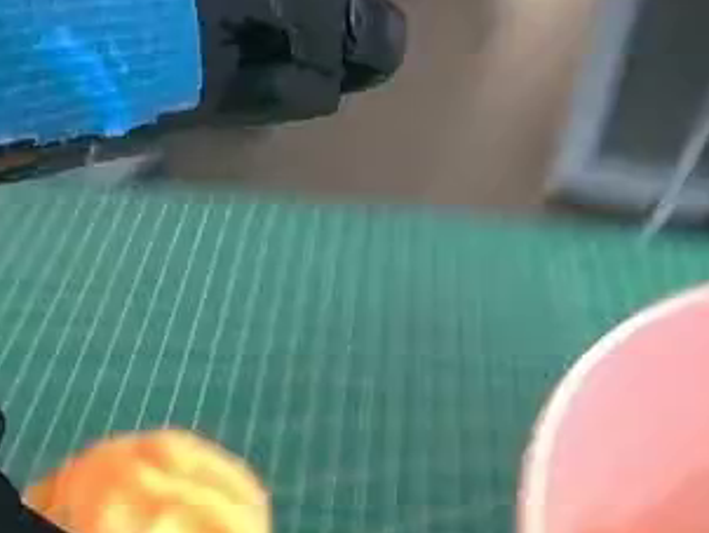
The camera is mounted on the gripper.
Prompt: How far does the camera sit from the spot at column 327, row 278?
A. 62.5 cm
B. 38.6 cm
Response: B

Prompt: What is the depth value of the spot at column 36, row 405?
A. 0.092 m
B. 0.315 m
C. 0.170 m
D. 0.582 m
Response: B

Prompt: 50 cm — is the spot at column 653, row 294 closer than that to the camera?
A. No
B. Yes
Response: B

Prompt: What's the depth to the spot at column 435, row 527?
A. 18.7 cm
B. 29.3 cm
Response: B

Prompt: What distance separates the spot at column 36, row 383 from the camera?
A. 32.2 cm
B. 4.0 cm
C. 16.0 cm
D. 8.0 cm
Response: A

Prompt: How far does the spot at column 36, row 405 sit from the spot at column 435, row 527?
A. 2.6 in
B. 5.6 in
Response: B

